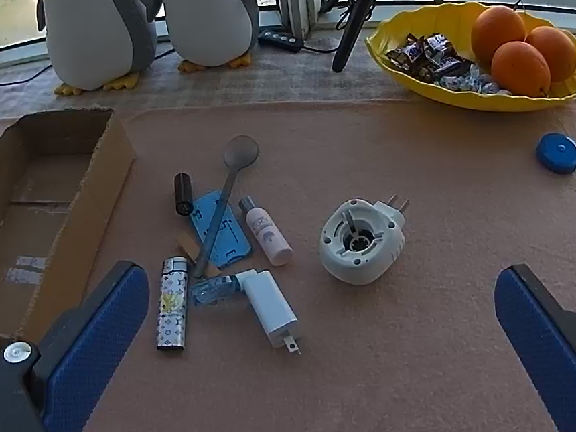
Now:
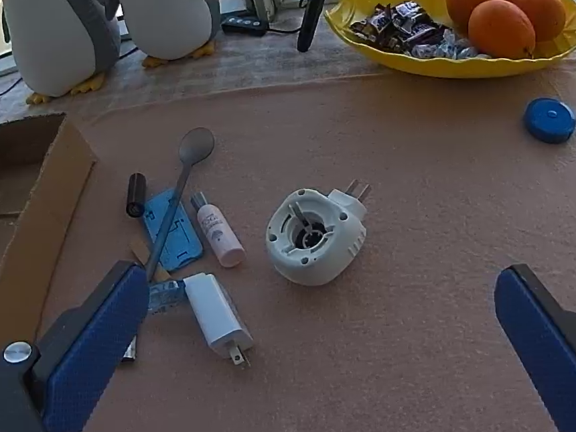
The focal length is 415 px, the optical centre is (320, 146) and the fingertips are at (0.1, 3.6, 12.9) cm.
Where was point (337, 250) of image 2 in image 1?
[384, 253]
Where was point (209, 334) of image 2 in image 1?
[268, 324]
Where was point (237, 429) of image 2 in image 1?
[285, 412]
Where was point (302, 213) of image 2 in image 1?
[353, 221]
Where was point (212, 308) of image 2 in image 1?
[269, 301]
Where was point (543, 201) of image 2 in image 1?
[550, 224]
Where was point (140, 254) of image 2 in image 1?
[190, 250]
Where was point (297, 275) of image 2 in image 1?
[347, 275]
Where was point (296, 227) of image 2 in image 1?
[345, 232]
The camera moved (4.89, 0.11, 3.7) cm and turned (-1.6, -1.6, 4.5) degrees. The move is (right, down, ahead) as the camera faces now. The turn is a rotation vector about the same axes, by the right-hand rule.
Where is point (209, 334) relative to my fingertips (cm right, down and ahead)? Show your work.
Same point in image 1: (268, 324)
Lens distortion: too large to triangulate
Estimated depth ≈ 22.7 cm
Right of the camera ≈ -6.7 cm
Down from the camera ≈ 11.4 cm
From the fingertips = (right, down, depth) - fingertips = (-6.7, 11.4, 22.7) - (0.1, 3.6, 12.9) = (-6.8, 7.8, 9.8) cm
Would the fingertips close on that exact spot? no
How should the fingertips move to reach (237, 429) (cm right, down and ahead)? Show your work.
Same point in image 1: (285, 412)
Lens distortion: too large to triangulate
Estimated depth ≈ 21.1 cm
Right of the camera ≈ -5.2 cm
Down from the camera ≈ 17.6 cm
From the fingertips = (right, down, depth) - fingertips = (-5.2, 17.6, 21.1) - (0.1, 3.6, 12.9) = (-5.3, 14.0, 8.2) cm
Would the fingertips close on that exact spot? no
